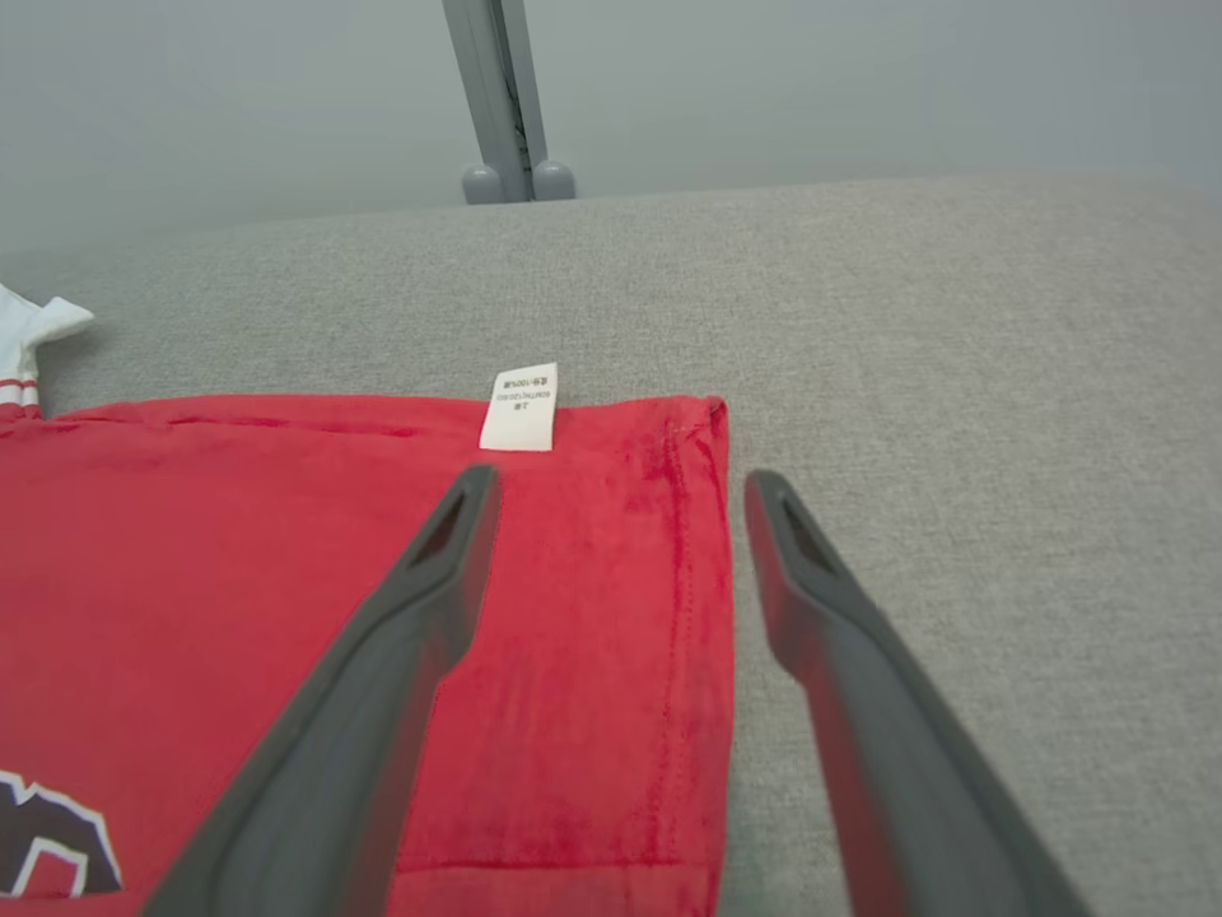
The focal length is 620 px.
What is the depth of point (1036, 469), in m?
0.202
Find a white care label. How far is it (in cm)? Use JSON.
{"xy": [526, 386], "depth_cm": 21.8}
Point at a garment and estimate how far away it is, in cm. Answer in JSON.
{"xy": [102, 568], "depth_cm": 19.1}
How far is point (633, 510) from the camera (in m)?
0.193
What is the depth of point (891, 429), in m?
0.214
